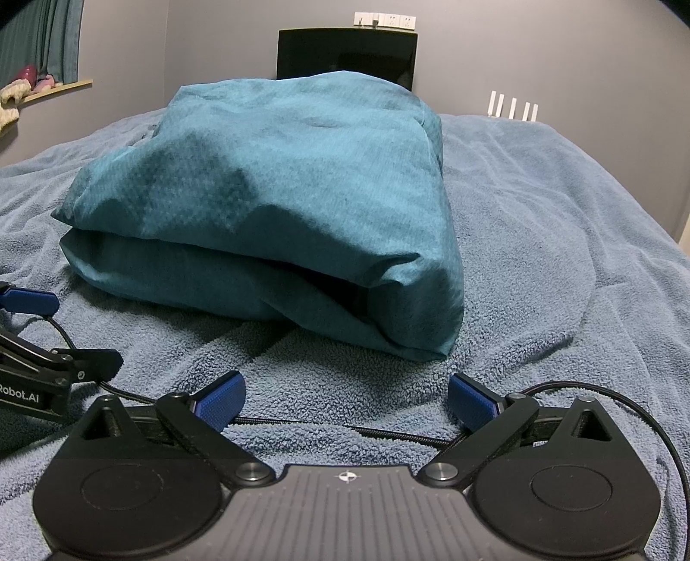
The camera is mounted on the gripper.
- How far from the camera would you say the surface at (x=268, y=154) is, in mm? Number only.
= 132
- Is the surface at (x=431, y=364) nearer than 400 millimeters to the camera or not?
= yes
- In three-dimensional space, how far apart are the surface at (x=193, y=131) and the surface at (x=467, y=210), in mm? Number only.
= 250
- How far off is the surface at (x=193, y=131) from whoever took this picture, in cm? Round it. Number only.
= 13
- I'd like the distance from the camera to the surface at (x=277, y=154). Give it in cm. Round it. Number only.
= 13
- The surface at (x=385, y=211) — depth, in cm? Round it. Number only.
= 13
